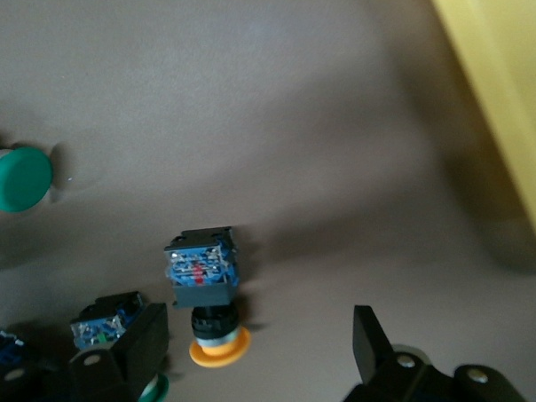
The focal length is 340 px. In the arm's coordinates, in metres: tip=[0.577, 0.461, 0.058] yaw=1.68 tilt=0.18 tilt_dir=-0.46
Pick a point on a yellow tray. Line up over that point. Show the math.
Yellow tray: at (506, 22)
Spot straight below the gripper: (277, 257)
Gap right in the image ~ 0.118 m
Gap up in the image ~ 0.135 m
Image right, in the arm's axes = (cos(yaw), sin(yaw)) = (cos(1.68), sin(1.68)) = (-0.109, 0.994)
Image up, in the arm's axes = (-sin(yaw), cos(yaw)) = (-0.994, -0.109)
Move = gap right * image right + gap up * image up = 0.118 * (-0.109, 0.994) + 0.135 * (-0.994, -0.109) = (-0.147, 0.103) m
Goal = tip + move = (0.577, 0.461) + (-0.147, 0.103) = (0.430, 0.564) m
Length of the move = sqrt((-0.147)**2 + 0.103**2) = 0.179 m
Lined up to begin with (within 0.02 m)? 0.179 >= 0.02, so no
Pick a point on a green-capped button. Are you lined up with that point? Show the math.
Green-capped button: at (27, 173)
Spot straight below the gripper: (277, 257)
Gap right in the image ~ -0.144 m
Gap up in the image ~ 0.059 m
Image right, in the arm's axes = (cos(yaw), sin(yaw)) = (cos(1.68), sin(1.68)) = (-0.109, 0.994)
Image up, in the arm's axes = (-sin(yaw), cos(yaw)) = (-0.994, -0.109)
Move = gap right * image right + gap up * image up = -0.144 * (-0.109, 0.994) + 0.059 * (-0.994, -0.109) = (-0.043, -0.150) m
Goal = tip + move = (0.577, 0.461) + (-0.043, -0.150) = (0.534, 0.311) m
Length of the move = sqrt((-0.043)**2 + (-0.150)**2) = 0.156 m
Lined up (within 0.02 m)? 0.156 >= 0.02, so no
